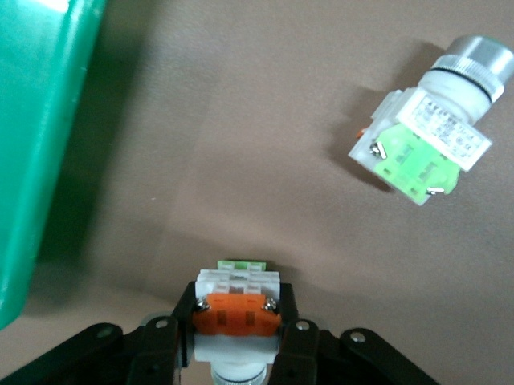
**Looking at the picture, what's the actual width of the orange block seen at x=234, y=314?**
17mm.

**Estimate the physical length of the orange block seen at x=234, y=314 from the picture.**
36mm.

